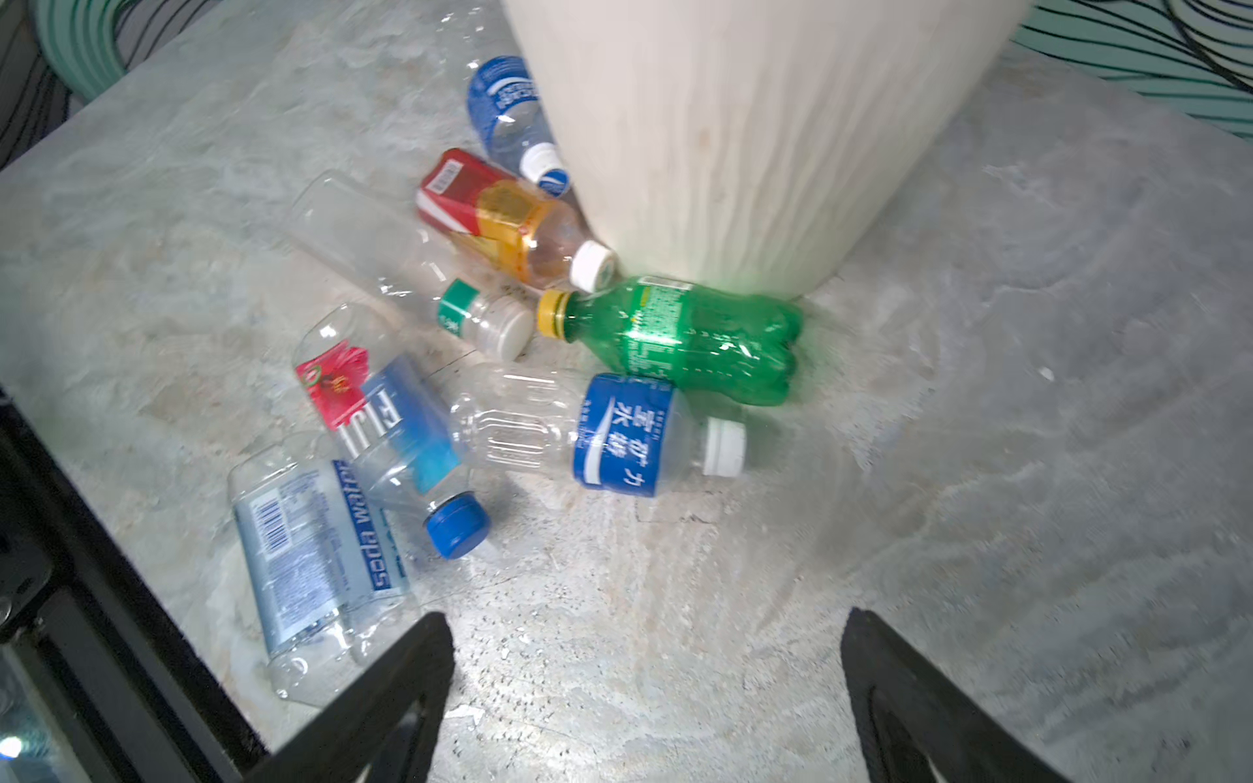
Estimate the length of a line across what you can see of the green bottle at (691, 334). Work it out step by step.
Physical size ≈ 15.8 cm
Edges: (542, 297), (795, 360)
Apparent size = √((795 - 542)² + (360 - 297)²) = 261 px
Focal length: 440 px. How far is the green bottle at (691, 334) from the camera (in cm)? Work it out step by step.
Distance from the camera = focal length · physical size / apparent size = 440 · 15.8 / 261 = 26.6 cm
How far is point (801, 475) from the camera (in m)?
0.277
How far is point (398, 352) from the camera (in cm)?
28.0
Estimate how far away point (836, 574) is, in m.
0.259
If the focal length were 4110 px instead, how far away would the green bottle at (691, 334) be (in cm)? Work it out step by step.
Distance from the camera = focal length · physical size / apparent size = 4110 · 15.8 / 261 = 248.8 cm
